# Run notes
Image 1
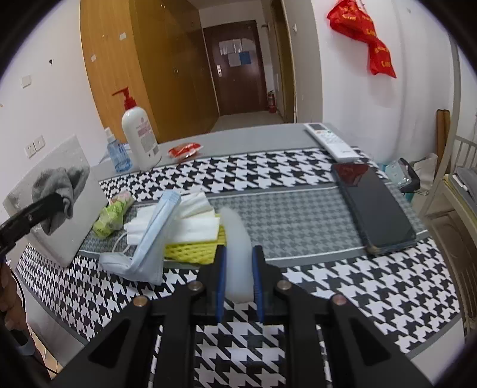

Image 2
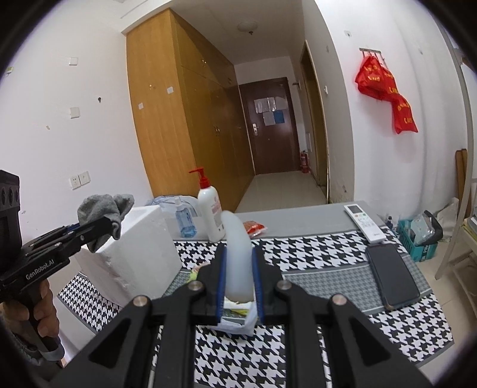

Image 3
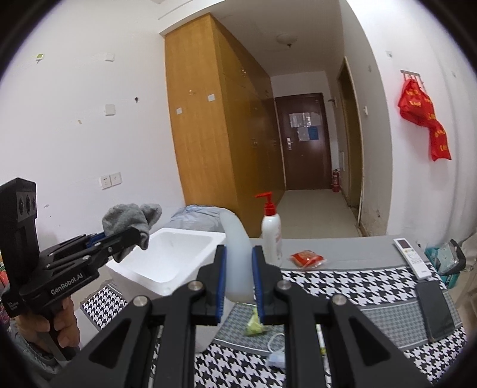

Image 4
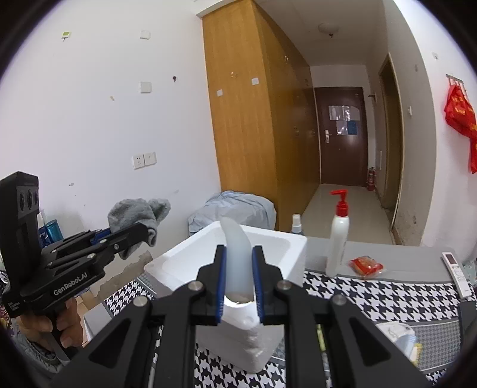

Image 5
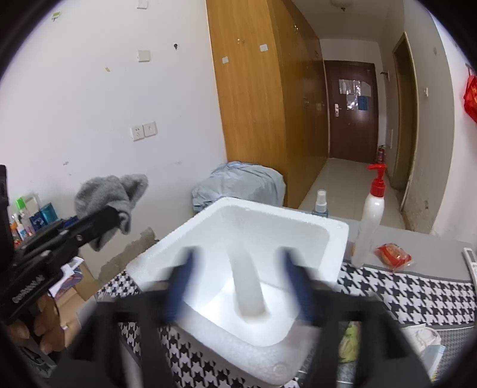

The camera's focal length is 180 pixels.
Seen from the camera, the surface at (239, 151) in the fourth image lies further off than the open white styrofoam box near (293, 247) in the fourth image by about 132.4 cm.
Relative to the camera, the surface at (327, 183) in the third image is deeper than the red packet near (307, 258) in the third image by 314.0 cm.
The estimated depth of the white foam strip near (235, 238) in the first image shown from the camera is 13.9 cm.
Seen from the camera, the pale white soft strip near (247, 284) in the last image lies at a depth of 29.2 cm.
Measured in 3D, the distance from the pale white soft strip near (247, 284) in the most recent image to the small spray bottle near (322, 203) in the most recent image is 20.2 cm.
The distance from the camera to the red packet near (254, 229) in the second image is 46.9 cm.
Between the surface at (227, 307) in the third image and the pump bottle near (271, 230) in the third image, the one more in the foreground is the surface at (227, 307) in the third image.
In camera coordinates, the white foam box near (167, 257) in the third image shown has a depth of 39.1 cm.
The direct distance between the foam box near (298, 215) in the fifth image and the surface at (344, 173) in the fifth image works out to 294.9 cm.
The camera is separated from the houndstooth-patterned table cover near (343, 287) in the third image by 33.0 cm.
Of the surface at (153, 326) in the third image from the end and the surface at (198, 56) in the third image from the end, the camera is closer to the surface at (153, 326) in the third image from the end.
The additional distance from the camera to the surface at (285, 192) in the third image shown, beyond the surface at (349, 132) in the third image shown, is 165.0 cm.
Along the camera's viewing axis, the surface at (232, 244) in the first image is 13.2 cm out.
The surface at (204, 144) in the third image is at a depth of 153.8 cm.
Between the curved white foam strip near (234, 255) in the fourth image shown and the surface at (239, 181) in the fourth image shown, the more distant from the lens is the surface at (239, 181) in the fourth image shown.
